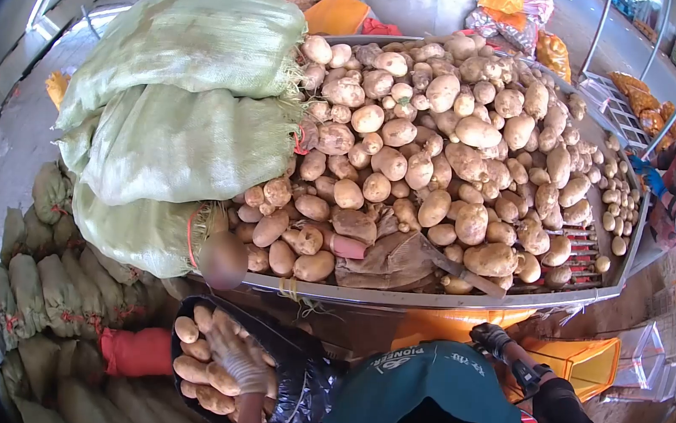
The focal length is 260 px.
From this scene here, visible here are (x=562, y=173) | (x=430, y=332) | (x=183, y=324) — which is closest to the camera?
(x=562, y=173)

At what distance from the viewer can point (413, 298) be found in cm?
46.8

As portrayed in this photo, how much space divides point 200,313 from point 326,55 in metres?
0.764

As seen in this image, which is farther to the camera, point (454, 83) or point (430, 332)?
point (430, 332)

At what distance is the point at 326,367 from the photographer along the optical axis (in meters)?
0.686

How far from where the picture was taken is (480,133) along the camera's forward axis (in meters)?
0.456

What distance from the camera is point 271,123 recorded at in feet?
1.628

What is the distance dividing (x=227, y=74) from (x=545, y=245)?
76.5 centimetres

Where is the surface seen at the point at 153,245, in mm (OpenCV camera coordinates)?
(-418, 77, 475)

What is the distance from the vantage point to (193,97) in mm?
472

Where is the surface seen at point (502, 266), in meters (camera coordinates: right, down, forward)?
(0.312, 0.106, 0.414)

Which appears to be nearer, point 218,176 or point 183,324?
point 218,176

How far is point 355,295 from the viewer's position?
1.603 feet

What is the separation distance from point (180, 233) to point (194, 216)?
5.1 centimetres

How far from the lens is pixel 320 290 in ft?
1.637

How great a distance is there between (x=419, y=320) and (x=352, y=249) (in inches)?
16.44

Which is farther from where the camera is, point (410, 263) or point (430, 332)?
point (430, 332)

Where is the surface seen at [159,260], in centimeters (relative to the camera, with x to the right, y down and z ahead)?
(-41.1, 11.1, 48.5)

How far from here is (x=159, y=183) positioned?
433 mm

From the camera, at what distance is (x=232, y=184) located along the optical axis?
49.6 cm

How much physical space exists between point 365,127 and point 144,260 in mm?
586

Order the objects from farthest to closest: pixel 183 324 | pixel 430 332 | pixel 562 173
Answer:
pixel 430 332
pixel 183 324
pixel 562 173

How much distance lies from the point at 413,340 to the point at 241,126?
0.903 m
